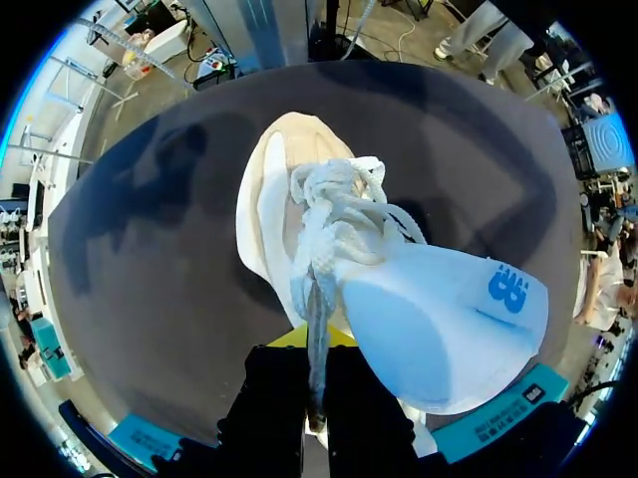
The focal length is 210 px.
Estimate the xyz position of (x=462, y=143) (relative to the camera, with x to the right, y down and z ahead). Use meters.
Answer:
(0.196, -0.136, 0.212)

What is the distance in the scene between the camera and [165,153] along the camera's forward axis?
0.218m

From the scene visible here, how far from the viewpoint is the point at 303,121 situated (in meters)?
0.120

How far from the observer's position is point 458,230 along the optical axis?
219mm

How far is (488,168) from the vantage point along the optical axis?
213mm

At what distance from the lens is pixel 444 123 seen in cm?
21.1

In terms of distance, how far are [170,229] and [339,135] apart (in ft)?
0.777

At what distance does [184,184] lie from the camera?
0.723 feet

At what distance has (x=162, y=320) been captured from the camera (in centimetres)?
23.1

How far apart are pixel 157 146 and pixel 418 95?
0.376m

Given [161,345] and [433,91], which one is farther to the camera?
[161,345]

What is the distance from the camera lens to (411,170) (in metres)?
0.216

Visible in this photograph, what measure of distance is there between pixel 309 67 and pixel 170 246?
300 mm

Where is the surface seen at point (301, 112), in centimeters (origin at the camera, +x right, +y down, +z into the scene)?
(-1.8, -15.6, 21.4)

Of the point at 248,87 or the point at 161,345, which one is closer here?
the point at 248,87

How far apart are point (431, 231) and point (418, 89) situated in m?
0.201

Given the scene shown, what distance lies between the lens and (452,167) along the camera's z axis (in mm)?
215

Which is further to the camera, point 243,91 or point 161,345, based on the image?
point 161,345

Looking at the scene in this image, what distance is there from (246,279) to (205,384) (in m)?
0.199

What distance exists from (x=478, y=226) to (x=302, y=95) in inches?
11.05

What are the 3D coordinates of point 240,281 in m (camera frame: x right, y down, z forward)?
(-0.087, 0.042, 0.226)
